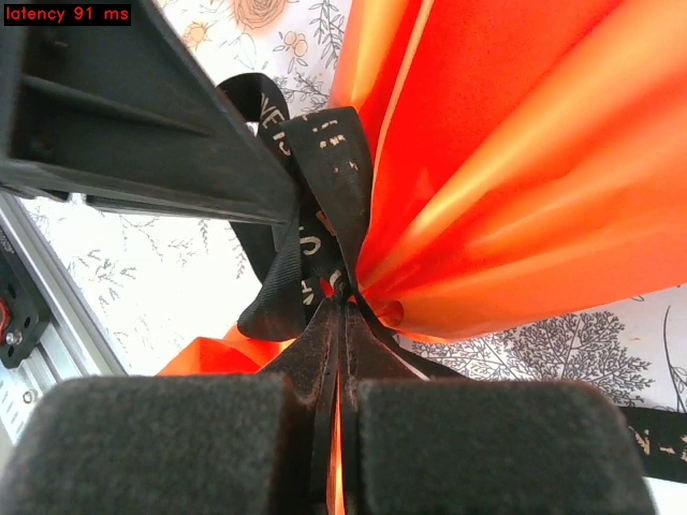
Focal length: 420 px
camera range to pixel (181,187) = 128mm
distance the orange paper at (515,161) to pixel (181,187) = 99mm
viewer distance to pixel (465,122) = 190mm
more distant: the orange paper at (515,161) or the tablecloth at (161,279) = The tablecloth
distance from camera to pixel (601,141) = 113mm
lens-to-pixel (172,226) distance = 285mm
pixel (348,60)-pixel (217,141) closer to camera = Pixel (217,141)
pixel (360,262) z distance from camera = 142mm
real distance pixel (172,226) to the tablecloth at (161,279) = 37mm
